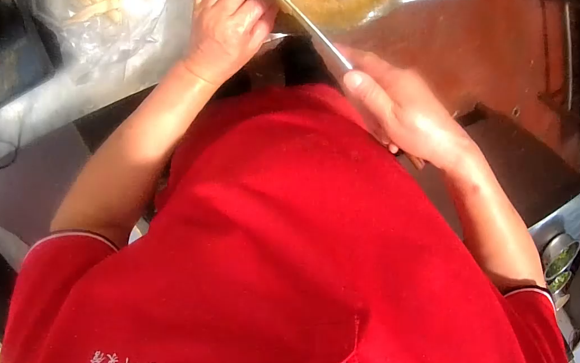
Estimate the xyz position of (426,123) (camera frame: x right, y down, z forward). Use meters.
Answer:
(0.128, -0.050, 0.300)

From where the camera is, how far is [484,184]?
0.310m

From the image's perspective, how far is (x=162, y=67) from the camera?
48.8 centimetres

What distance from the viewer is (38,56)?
402mm

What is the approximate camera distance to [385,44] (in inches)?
52.99

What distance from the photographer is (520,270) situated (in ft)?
1.042

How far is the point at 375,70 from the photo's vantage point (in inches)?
12.36

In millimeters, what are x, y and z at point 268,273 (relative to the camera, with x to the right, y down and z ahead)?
(-13, 60, 223)

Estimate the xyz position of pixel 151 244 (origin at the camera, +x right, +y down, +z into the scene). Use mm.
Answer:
(-104, 50, 247)

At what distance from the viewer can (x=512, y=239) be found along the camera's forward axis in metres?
0.316

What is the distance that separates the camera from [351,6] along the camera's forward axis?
397mm

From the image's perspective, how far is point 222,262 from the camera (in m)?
0.230
